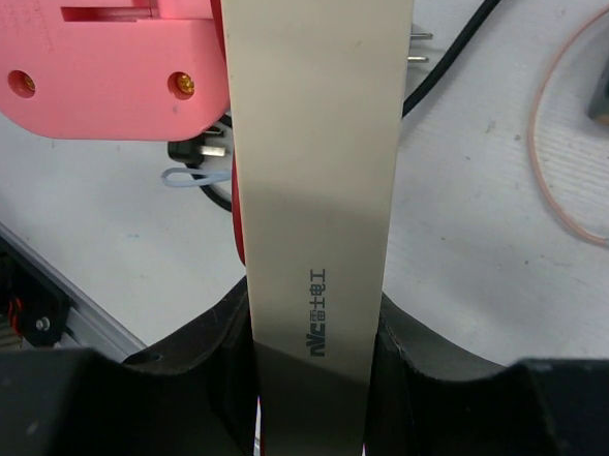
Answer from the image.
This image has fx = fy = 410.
**Question:** The strip @ (315, 186) is how far from point (150, 311)?
[A] 7 centimetres
[B] 32 centimetres
[C] 3 centimetres
[D] 15 centimetres
**Answer:** B

**Question:** Is the distance from the camera to point (51, 169) smaller than the distance from the camera to the strip @ (315, 186)?
[A] Yes
[B] No
**Answer:** B

**Question:** Please report the distance between the lens and point (584, 225).
[A] 21 centimetres
[B] 41 centimetres
**Answer:** A

**Question:** Say the depth of point (547, 100).
[A] 14 centimetres
[B] 51 centimetres
[C] 33 centimetres
[D] 21 centimetres
**Answer:** D

**Question:** I want to know how far point (430, 95) is from point (28, 40).
[A] 21 centimetres
[B] 14 centimetres
**Answer:** A

**Question:** Give me the range from the camera to point (430, 95).
[A] 12 centimetres
[B] 3 centimetres
[C] 6 centimetres
[D] 24 centimetres
**Answer:** D

